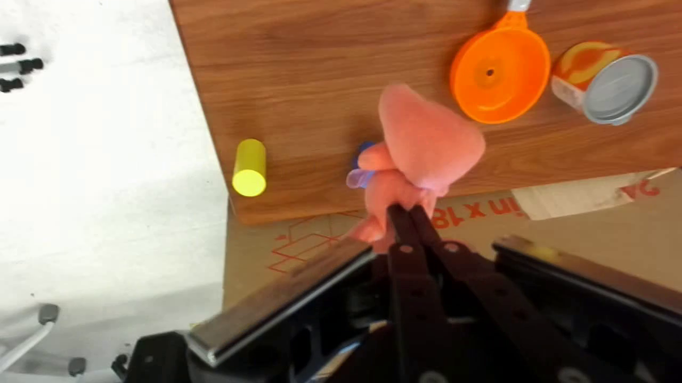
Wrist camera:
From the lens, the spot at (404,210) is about 0.16m away.
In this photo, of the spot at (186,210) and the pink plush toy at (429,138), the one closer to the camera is the pink plush toy at (429,138).
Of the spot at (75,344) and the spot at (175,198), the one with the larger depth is the spot at (75,344).
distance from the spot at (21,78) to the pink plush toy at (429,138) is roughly 1.44m
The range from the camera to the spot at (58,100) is 1.21m.
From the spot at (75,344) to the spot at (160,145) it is 1.25m.
